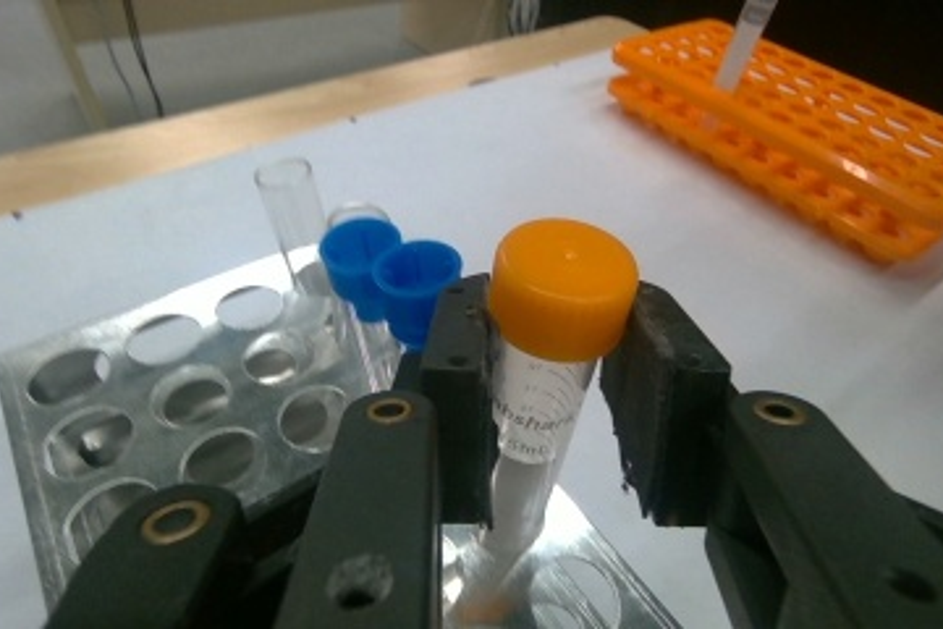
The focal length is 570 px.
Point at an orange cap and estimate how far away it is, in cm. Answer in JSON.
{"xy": [564, 268], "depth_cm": 9.2}
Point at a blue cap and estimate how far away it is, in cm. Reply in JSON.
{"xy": [417, 268], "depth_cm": 10.7}
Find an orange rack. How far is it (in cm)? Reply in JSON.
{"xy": [823, 140], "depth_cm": 33.5}
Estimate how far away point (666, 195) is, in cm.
36.1
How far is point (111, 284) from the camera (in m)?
0.264
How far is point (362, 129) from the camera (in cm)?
38.4
